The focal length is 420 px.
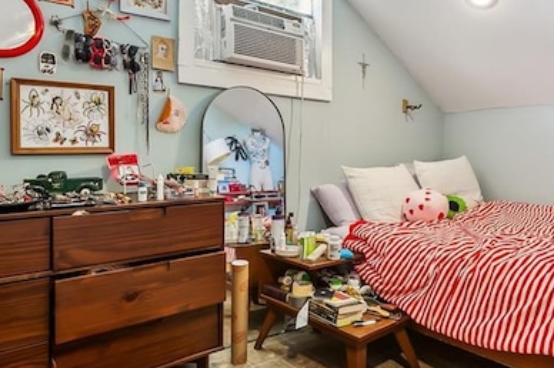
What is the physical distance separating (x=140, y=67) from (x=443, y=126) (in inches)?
109

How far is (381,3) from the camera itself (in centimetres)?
297

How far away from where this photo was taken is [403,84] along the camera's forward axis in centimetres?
344

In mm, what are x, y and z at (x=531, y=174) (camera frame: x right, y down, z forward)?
(2020, -75, 3193)

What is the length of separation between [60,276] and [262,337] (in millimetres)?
1063

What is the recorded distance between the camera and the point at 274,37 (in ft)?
8.57

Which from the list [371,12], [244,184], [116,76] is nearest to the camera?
[116,76]

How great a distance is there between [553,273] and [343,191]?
4.78 feet

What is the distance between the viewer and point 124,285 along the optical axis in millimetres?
1653

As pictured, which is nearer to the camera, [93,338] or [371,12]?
[93,338]

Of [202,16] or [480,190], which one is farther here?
[480,190]

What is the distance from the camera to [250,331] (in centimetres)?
245

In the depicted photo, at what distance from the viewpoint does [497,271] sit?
5.57 feet

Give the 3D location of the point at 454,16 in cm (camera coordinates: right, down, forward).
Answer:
(123, -116, 277)

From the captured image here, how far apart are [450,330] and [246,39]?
188 cm

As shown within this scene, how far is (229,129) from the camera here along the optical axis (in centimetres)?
246

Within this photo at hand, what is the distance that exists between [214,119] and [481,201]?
2.20m

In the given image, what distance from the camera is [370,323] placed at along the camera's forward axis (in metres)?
1.85

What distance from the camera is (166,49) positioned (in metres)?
2.24

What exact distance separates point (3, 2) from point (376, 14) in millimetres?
2343

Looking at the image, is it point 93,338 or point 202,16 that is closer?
point 93,338

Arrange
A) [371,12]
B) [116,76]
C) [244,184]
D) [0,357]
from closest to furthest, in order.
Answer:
1. [0,357]
2. [116,76]
3. [244,184]
4. [371,12]

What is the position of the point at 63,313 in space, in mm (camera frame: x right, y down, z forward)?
(-718, 434, 1536)
